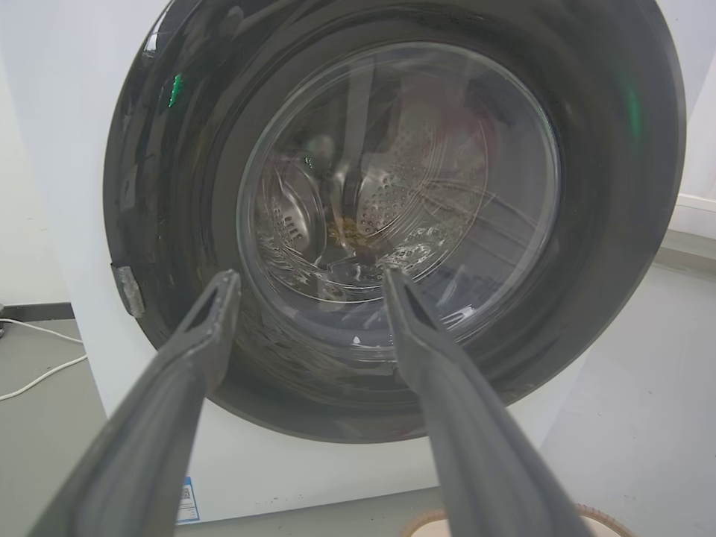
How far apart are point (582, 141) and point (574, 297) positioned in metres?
0.160

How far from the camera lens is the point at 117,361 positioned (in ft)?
1.134

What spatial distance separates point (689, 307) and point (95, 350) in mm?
1494

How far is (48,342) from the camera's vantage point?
2.794 ft

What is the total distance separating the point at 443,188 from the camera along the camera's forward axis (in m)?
0.403

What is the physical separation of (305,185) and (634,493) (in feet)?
2.463

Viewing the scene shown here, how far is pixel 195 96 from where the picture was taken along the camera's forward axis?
0.775ft

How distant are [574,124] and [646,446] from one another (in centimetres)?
70.9

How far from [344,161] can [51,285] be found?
97.0cm

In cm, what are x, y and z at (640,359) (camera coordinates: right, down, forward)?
(68.6, 22.3, 94.6)

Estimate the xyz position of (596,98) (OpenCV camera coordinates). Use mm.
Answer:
(192, -138, 305)

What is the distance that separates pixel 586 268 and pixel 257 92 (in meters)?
0.352

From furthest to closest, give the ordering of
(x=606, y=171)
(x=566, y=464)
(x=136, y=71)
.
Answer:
(x=566, y=464) > (x=606, y=171) > (x=136, y=71)

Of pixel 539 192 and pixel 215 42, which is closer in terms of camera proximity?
pixel 215 42

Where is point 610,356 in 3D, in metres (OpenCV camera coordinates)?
(0.615, 0.216, 0.949)

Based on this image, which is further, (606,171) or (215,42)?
(606,171)

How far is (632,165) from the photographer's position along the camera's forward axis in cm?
33.2

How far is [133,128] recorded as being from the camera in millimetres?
231

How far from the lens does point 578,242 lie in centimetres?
37.8

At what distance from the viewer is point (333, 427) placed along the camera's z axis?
41.8 centimetres

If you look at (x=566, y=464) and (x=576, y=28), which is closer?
(x=576, y=28)

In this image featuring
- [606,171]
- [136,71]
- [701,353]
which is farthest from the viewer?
[701,353]

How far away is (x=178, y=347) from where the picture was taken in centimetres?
7.6
